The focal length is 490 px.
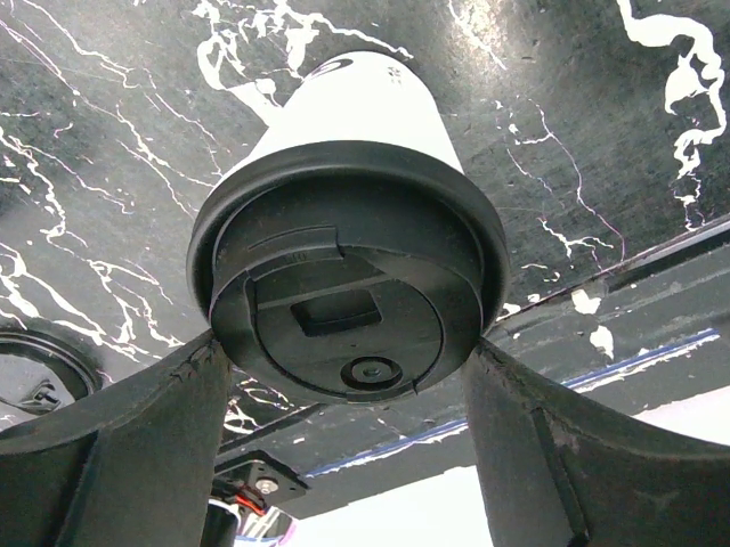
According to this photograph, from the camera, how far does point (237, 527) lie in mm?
446

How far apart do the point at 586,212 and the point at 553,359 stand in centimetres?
11.5

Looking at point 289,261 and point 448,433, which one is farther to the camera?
point 448,433

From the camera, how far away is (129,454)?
0.07 meters

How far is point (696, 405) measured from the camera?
34.1 centimetres

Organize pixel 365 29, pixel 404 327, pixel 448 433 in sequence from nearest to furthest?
pixel 404 327 < pixel 365 29 < pixel 448 433

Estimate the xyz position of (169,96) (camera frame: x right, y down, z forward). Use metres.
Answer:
(-0.089, -0.081, 0.222)

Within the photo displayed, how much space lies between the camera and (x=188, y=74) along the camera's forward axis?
215 millimetres

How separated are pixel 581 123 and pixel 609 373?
180 mm

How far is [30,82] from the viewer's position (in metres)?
0.22

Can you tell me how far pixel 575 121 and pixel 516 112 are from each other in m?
0.03

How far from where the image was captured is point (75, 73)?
0.710ft

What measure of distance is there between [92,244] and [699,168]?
0.32 m

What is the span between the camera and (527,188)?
0.799 feet

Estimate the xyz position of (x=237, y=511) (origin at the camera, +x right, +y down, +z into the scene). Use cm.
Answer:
(-12.0, 22.3, 45.6)

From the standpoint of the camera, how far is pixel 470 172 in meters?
0.24

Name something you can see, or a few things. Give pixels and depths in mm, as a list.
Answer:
- cup (364, 125): 122 mm

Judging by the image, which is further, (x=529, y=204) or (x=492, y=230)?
(x=529, y=204)
